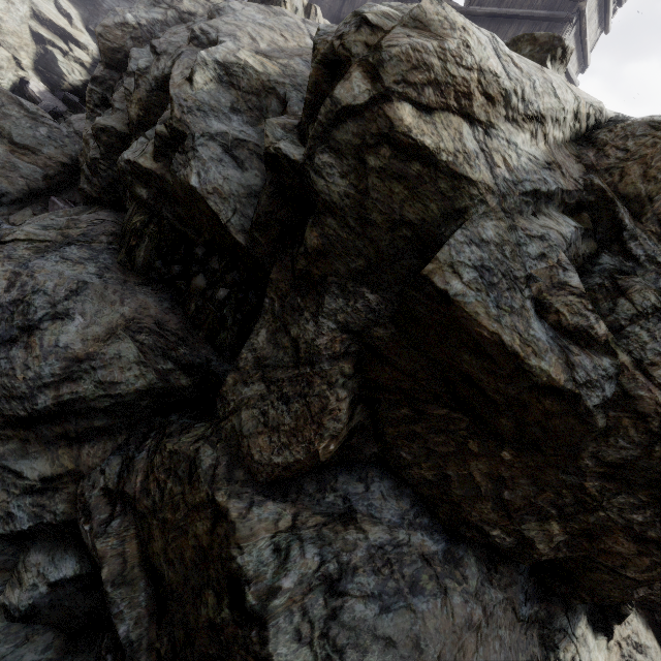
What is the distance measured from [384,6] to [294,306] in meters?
2.23

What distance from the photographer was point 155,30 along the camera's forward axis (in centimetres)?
543

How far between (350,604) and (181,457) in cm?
166

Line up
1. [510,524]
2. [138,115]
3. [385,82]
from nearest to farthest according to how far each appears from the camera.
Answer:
[385,82] < [510,524] < [138,115]

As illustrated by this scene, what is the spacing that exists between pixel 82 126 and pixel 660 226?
46.2 feet

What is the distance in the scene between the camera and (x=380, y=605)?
87.5 inches

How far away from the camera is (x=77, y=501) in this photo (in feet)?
9.74

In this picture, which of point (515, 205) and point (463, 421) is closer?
point (515, 205)

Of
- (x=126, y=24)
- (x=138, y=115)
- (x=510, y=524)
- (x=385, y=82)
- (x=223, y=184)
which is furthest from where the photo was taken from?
(x=126, y=24)

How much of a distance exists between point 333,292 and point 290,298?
1.47 feet

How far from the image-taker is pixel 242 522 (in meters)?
2.20

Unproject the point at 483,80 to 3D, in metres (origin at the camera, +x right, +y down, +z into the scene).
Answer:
(1.00, -1.63, 2.14)

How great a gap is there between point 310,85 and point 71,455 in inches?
149

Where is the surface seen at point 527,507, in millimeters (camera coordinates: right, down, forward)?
(1608, 1448, 2701)

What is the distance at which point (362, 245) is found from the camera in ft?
7.98

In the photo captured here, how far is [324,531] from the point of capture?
94.8 inches

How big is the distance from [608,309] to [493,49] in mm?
1926

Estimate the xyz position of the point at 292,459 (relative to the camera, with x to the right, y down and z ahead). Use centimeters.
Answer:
(-28, 96, 248)

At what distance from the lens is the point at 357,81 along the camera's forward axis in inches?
81.9

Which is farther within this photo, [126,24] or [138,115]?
[126,24]

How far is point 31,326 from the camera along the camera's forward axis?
3166 millimetres

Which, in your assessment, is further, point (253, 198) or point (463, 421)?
point (253, 198)

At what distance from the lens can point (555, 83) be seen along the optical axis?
2.41 m
